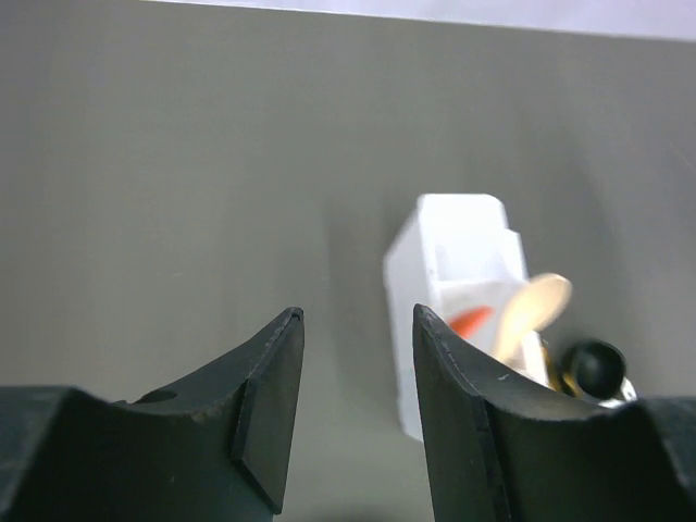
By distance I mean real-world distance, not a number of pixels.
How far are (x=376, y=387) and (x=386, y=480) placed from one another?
64mm

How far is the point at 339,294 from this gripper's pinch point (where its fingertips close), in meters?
0.19

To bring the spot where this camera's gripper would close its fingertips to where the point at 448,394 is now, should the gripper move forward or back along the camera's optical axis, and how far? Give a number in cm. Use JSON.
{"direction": "back", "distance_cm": 6.0}

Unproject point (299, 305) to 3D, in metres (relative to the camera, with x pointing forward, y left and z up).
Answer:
(0.329, 0.042, -0.033)

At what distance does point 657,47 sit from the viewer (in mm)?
492

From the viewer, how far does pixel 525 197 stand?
0.40m

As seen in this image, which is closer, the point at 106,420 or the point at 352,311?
the point at 106,420

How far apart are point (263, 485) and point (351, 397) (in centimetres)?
23.2

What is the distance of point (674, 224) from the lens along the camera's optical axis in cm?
41.9

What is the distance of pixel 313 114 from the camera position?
379 millimetres

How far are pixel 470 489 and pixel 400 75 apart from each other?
1.323 ft

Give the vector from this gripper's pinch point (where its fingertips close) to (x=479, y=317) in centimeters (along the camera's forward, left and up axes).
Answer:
(4.5, -5.6, -0.6)

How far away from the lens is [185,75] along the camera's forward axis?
36.8 centimetres

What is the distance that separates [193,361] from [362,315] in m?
0.13

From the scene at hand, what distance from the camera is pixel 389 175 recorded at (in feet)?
1.23

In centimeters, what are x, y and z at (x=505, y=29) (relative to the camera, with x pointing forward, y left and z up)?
(45.3, -16.3, 25.0)

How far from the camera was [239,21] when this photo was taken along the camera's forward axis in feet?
1.29

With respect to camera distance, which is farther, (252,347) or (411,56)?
(411,56)

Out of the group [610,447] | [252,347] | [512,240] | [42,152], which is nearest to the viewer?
[610,447]

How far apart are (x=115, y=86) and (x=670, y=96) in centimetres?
57.0

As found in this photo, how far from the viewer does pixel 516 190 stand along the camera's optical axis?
39.5 cm

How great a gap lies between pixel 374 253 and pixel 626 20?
0.41 metres

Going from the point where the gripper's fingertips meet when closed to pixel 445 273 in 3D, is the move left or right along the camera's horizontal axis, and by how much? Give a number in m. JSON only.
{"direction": "right", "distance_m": 0.052}

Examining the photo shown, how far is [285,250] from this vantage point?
33.9 centimetres

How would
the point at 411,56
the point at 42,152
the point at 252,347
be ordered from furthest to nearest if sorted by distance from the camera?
1. the point at 411,56
2. the point at 42,152
3. the point at 252,347

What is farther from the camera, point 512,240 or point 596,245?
point 596,245

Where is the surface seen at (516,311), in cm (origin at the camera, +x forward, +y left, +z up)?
(23.0, -8.8, -2.7)
